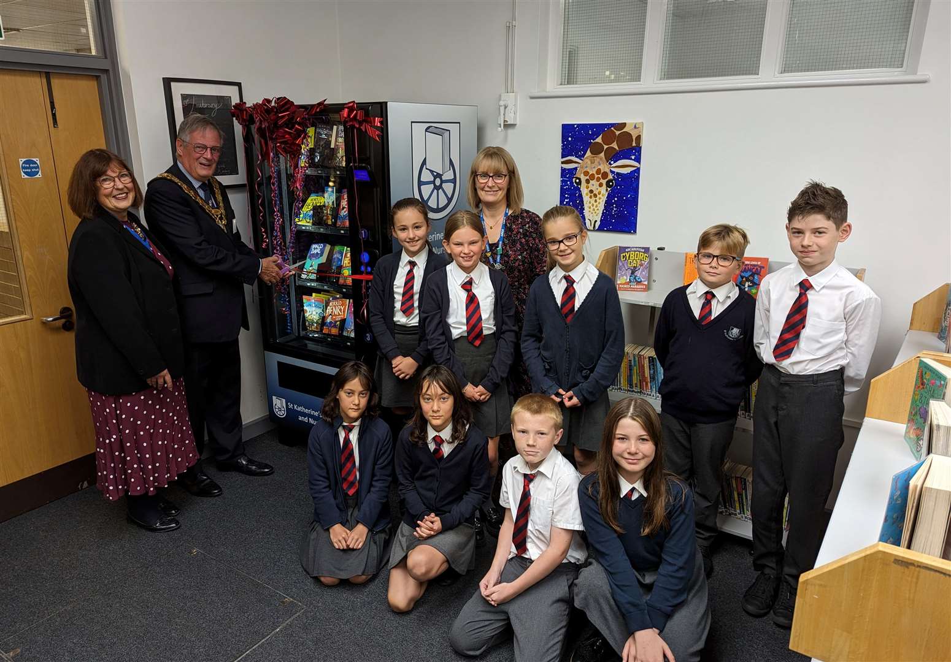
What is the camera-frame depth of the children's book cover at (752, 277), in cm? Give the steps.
Edges: (767, 257), (749, 293)
Physical span across the view ≈ 17.5 cm
Span in the image = √((767 − 749)² + (293 − 257)²) = 40 px
Focal length ≈ 640 px
Depth = focal length × physical span ÷ span in the image = 640 × 17.5 ÷ 40 = 280.0 cm
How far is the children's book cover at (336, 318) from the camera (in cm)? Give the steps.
Edges: (340, 297), (332, 335)
Physical span across the view ≈ 21.8 cm
Span in the image = √((340 − 332)² + (335 − 297)²) = 39 px
Depth = focal length × physical span ÷ span in the image = 640 × 21.8 ÷ 39 = 357.7 cm
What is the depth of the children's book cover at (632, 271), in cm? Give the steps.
Edges: (632, 246), (632, 291)
Physical span across the view ≈ 21.7 cm
Span in the image = 291 − 246 = 45 px
Depth = focal length × physical span ÷ span in the image = 640 × 21.7 ÷ 45 = 308.6 cm
